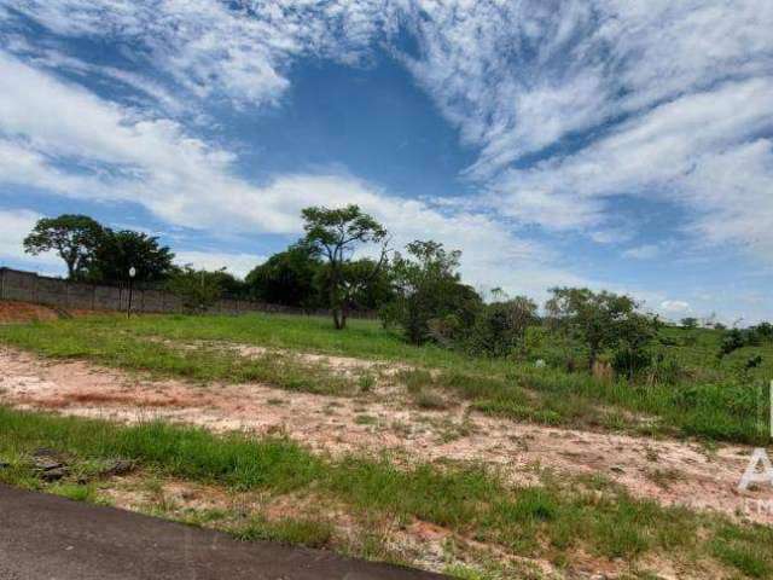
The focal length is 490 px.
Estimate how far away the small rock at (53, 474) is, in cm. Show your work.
Edge pixels: (39, 476), (68, 471)
Actual span ≈ 23.2 cm
Apparent span = √((68 - 39)² + (476 - 471)²) = 29 px
Depth = focal length · actual span / apparent span = 490 · 23.2 / 29 = 392.0 cm
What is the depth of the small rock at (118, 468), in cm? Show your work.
Edge pixels: (102, 470), (136, 466)
Actual span ≈ 29.9 cm
Apparent span = √((136 - 102)² + (470 - 466)²) = 34 px
Depth = focal length · actual span / apparent span = 490 · 29.9 / 34 = 430.9 cm
